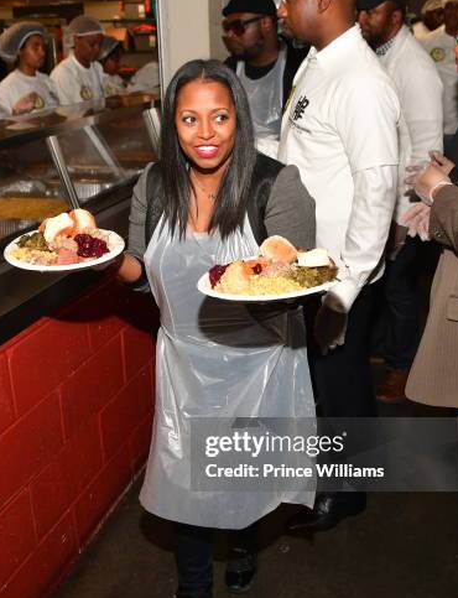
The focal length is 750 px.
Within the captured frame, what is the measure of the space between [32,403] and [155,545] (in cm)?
76

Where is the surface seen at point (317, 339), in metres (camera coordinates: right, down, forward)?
(0.29, 0.14, 2.49)

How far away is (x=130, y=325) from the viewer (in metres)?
2.76

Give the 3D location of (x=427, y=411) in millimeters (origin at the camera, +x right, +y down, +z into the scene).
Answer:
(914, 519, 3457)

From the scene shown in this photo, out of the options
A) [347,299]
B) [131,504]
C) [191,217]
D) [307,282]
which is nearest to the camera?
[307,282]

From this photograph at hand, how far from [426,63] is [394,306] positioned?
1127mm

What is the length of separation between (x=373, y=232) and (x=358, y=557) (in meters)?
1.10

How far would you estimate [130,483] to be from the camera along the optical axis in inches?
113

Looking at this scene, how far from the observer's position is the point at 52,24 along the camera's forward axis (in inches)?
320

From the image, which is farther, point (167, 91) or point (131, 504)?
point (131, 504)

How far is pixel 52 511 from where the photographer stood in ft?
7.50

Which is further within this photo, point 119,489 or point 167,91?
point 119,489

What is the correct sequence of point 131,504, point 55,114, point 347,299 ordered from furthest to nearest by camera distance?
point 55,114 → point 131,504 → point 347,299

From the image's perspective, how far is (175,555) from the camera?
7.59 feet

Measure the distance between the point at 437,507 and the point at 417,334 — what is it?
4.13 feet

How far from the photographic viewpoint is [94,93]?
640 centimetres

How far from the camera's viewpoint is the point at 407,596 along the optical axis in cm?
231

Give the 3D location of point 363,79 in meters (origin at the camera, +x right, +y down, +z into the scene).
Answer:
(0.39, -0.63, 2.21)

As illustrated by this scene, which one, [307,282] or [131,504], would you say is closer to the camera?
[307,282]

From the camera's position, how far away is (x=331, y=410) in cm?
262

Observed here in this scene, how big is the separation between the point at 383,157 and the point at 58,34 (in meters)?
6.95

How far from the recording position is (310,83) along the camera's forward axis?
236cm

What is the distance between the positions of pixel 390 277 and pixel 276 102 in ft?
3.32
